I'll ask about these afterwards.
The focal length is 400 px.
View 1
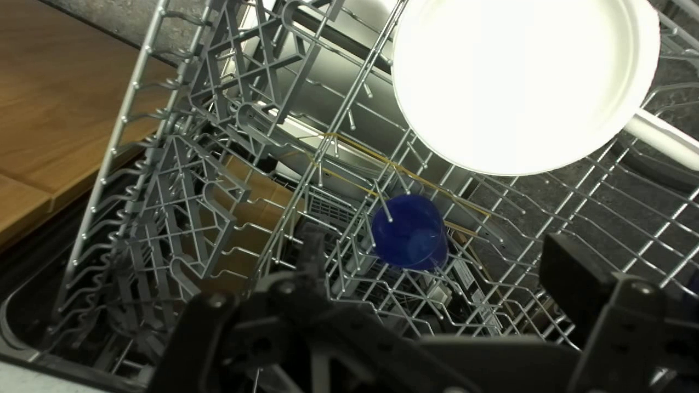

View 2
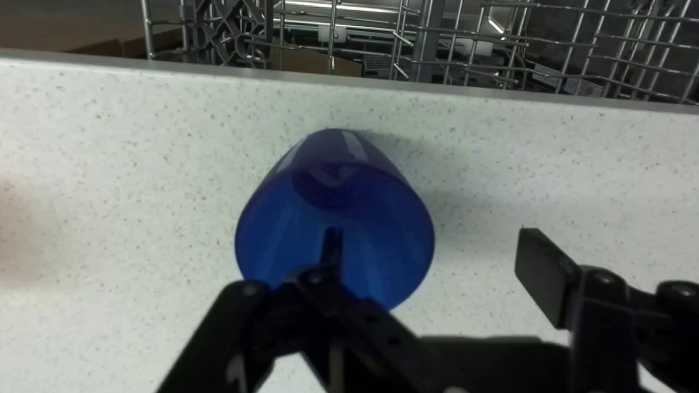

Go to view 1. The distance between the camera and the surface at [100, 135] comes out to 47.4 cm.
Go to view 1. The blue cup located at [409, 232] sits 41.1 cm from the camera.
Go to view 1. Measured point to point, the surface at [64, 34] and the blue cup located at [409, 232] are 72.6 cm apart.
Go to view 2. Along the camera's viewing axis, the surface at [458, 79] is 48.9 cm out.
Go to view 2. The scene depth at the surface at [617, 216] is 24.6 cm.
